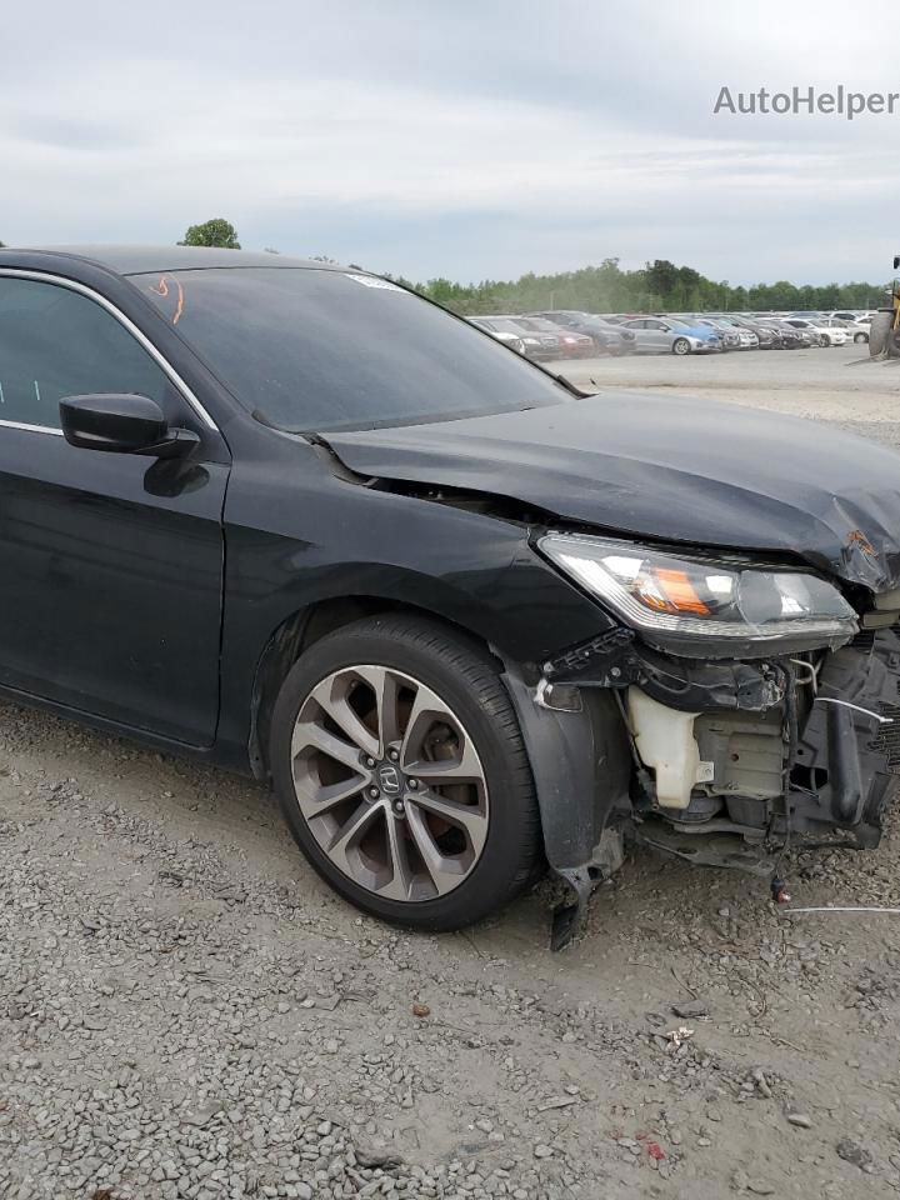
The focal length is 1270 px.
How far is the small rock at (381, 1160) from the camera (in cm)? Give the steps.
Opposite edges: (354, 1158), (403, 1163)
True span ~ 9.2 cm
Span in the image = sqrt((403 - 354)**2 + (1163 - 1158)**2) = 49 px
Depth = focal length * true span / span in the image = 1270 * 9.2 / 49 = 238.4 cm
